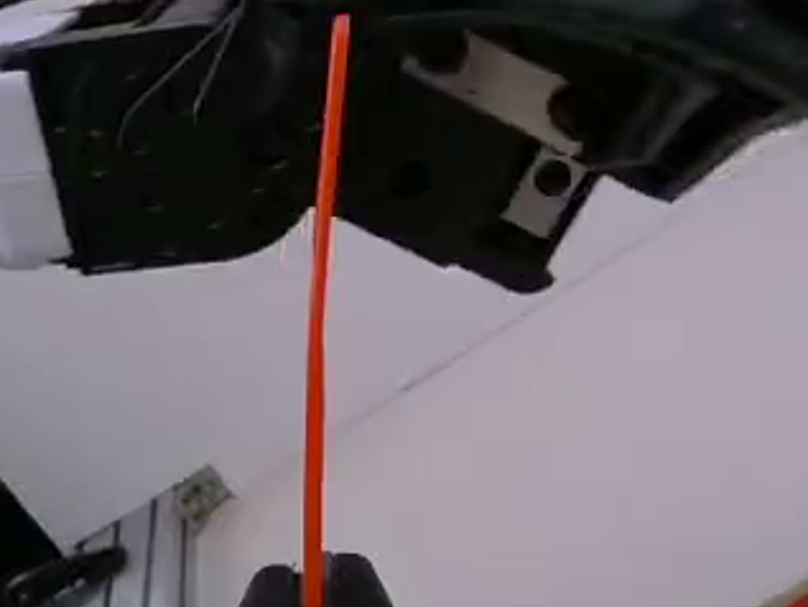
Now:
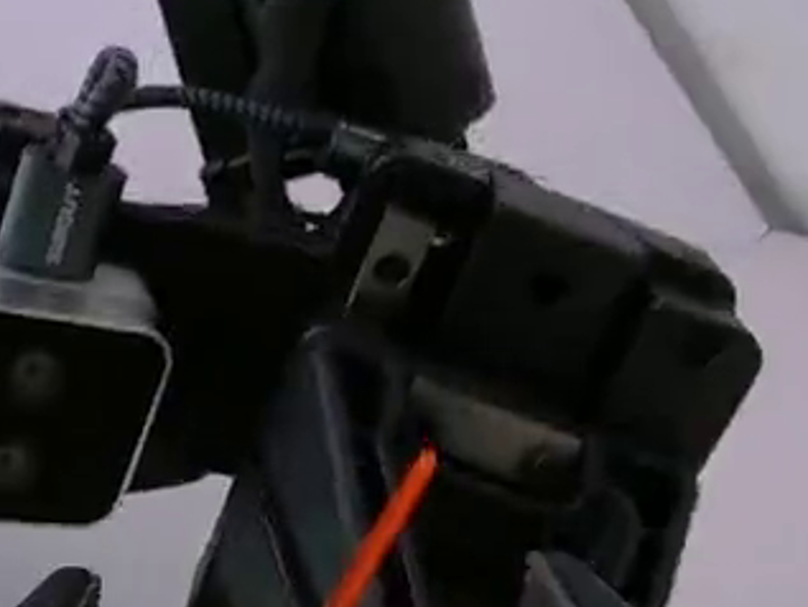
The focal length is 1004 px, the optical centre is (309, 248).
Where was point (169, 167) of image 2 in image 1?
out of view
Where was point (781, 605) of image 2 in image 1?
out of view
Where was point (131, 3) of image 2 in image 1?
out of view
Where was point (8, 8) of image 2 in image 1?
out of view
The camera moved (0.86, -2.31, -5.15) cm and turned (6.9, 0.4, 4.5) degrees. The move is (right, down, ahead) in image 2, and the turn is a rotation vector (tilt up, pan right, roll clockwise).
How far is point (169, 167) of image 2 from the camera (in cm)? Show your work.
Match in image 1: out of view, so can't triangulate
Depth by eye ≈ 83.1 cm
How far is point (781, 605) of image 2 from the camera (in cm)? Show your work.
Match in image 1: out of view, so can't triangulate
Depth by eye ≈ 55.9 cm
